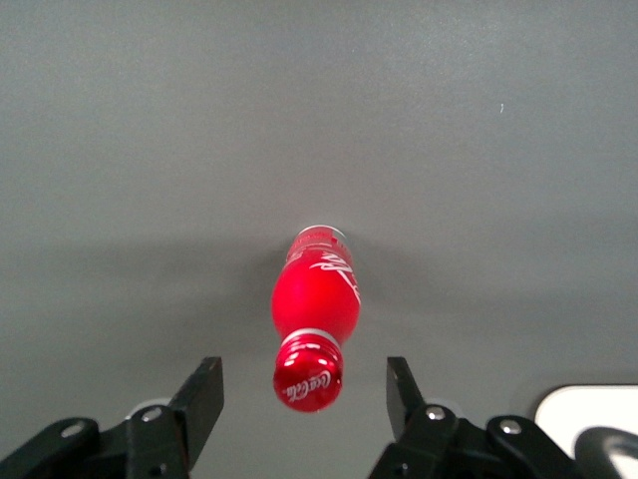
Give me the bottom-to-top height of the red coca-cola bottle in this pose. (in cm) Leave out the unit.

18.6

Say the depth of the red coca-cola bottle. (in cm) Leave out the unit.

17.9

